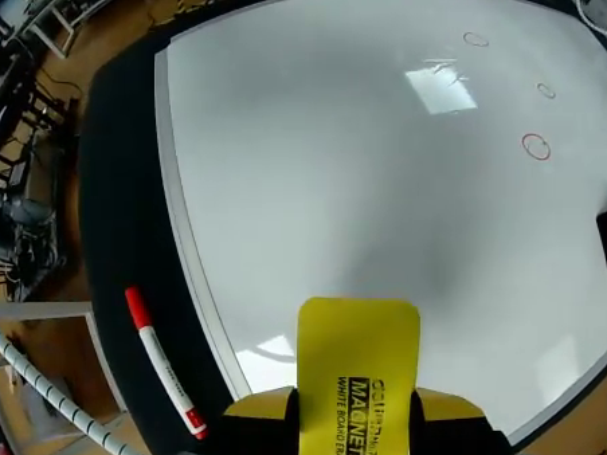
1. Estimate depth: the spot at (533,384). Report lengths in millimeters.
roughly 164 mm
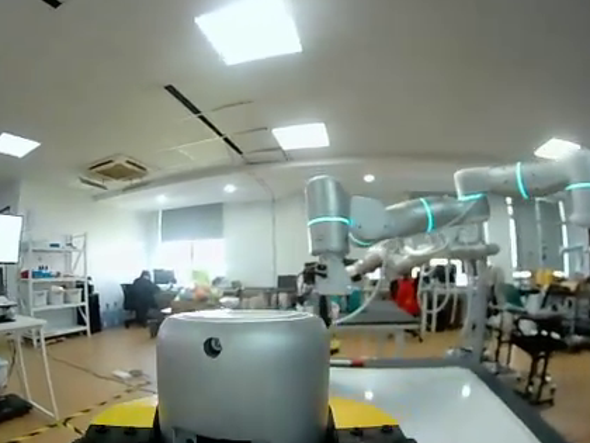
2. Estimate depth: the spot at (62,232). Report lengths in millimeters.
roughly 3839 mm
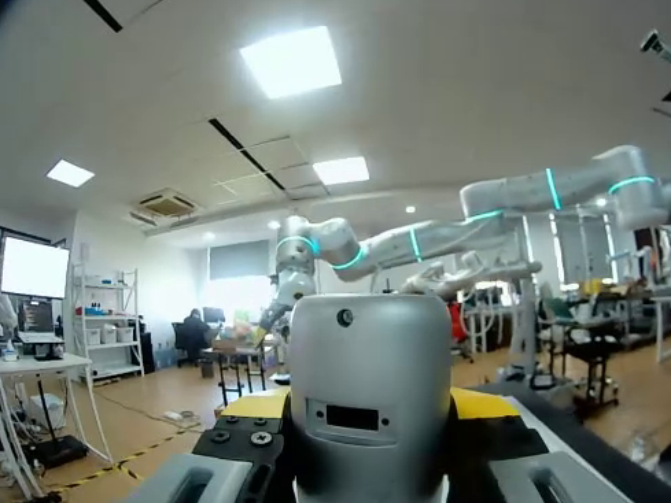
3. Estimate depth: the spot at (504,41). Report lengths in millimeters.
roughly 1348 mm
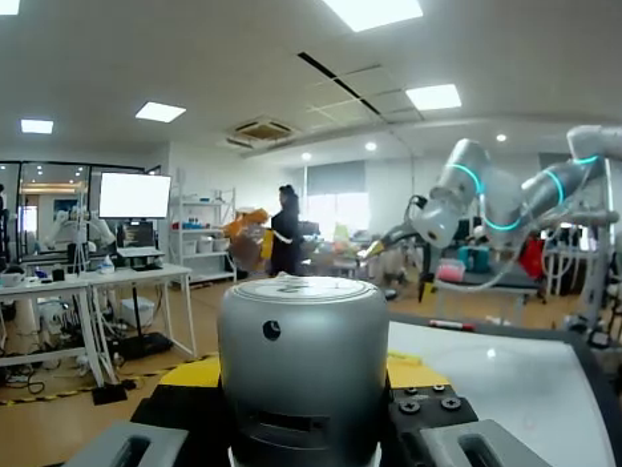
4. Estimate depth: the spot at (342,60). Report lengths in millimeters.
roughly 2319 mm
